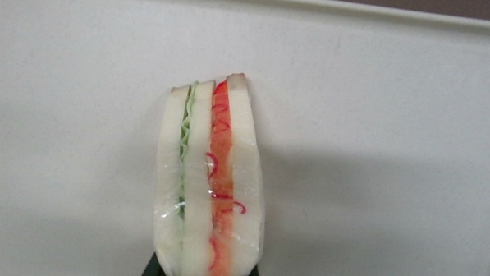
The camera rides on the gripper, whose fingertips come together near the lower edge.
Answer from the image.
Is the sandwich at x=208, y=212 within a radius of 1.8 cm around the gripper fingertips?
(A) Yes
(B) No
B
